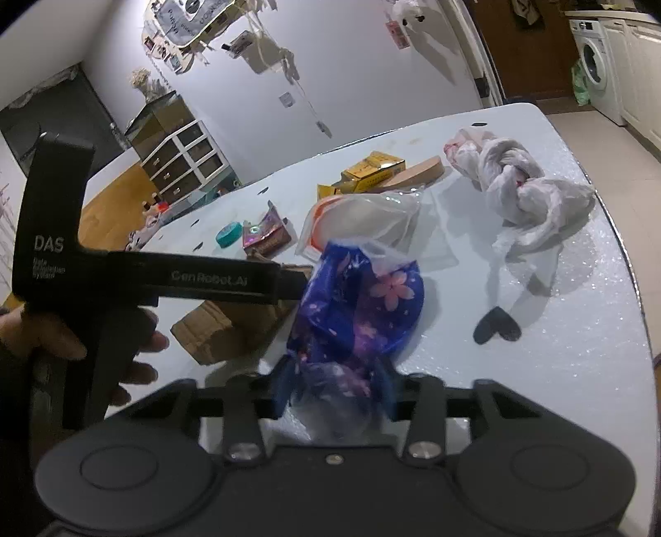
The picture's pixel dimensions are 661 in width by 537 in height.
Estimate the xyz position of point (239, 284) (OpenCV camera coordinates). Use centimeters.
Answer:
(-4.6, -0.1, 13.9)

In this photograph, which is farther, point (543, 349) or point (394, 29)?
point (394, 29)

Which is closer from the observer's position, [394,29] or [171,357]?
[171,357]

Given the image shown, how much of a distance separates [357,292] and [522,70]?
311.2 cm

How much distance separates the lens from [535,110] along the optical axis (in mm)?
319

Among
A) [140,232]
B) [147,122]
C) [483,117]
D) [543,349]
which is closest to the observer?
[543,349]

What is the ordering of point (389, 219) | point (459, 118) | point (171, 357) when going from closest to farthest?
point (389, 219) → point (171, 357) → point (459, 118)

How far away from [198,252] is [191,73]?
1.095 metres

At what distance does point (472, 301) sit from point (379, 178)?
19.7cm

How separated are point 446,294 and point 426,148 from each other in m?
0.271

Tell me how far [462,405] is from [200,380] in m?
0.232

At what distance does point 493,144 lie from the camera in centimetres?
19.3

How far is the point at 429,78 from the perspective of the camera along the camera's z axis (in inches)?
31.26

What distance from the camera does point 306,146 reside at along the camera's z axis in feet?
3.832

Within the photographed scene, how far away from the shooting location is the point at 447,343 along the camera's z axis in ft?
0.537

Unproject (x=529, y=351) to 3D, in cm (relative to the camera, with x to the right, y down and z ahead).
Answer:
(9.8, 3.3, 13.3)

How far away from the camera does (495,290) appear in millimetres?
171

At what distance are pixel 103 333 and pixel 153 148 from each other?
1467 millimetres

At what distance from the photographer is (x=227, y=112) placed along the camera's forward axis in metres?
1.143

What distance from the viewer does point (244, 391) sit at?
85mm

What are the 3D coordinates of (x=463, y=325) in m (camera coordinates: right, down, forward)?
(0.072, 0.022, 0.166)

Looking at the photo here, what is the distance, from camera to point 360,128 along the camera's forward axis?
3.386 ft

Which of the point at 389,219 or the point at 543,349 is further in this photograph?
the point at 389,219
